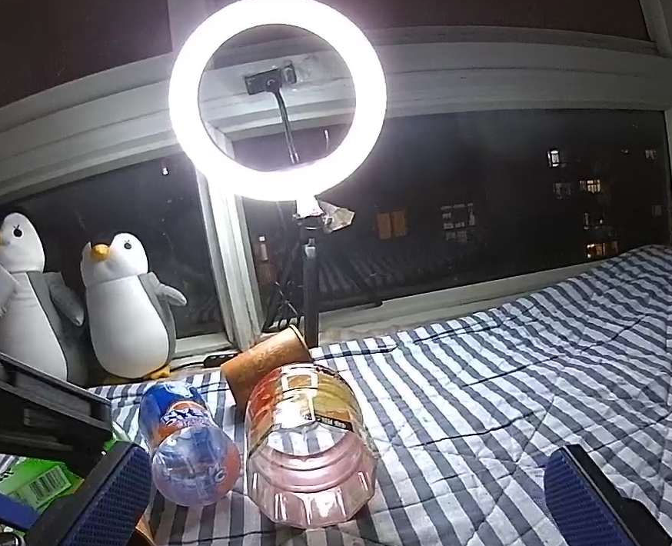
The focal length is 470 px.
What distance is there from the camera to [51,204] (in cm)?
66.6

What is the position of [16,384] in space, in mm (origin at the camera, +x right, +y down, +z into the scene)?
(-128, 42, 154)

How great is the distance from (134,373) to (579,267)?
2.476ft

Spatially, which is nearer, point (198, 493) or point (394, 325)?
point (198, 493)

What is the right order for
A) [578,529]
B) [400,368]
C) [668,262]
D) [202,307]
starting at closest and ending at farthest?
[578,529] → [400,368] → [668,262] → [202,307]

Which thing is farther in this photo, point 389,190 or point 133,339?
point 389,190

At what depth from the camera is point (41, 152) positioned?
0.601 m

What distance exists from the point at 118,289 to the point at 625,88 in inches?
35.52

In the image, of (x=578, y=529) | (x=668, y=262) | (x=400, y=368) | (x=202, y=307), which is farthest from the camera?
(x=202, y=307)

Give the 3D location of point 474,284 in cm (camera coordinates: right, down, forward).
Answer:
(22.6, 1.8, 75.8)

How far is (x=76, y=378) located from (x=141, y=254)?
204 mm

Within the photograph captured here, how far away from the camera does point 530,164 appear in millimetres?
756

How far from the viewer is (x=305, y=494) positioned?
276 mm

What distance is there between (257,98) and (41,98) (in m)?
0.341

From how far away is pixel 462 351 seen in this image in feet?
1.696

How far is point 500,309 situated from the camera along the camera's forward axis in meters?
0.593

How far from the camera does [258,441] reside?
26.1cm

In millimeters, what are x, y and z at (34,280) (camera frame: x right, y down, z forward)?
(-426, 3, 574)

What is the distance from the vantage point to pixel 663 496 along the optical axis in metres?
0.215

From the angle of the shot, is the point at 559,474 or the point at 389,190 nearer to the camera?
the point at 559,474

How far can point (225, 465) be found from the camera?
31.6 cm

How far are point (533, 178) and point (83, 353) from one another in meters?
0.776

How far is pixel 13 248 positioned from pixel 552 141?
87.4cm
